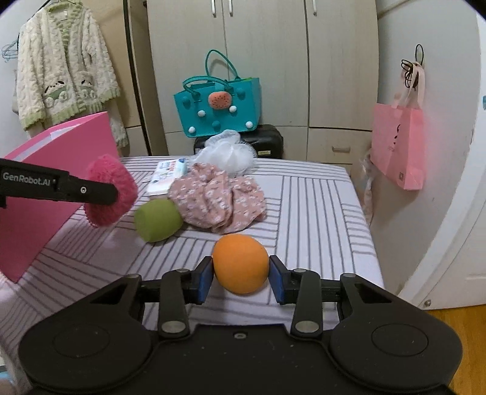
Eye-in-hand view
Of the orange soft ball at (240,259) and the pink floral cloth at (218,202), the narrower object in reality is the orange soft ball.
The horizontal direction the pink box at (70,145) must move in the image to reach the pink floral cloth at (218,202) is right.
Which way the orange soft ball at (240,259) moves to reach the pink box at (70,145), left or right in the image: left.
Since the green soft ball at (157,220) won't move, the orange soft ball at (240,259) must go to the left in the image to meet it.
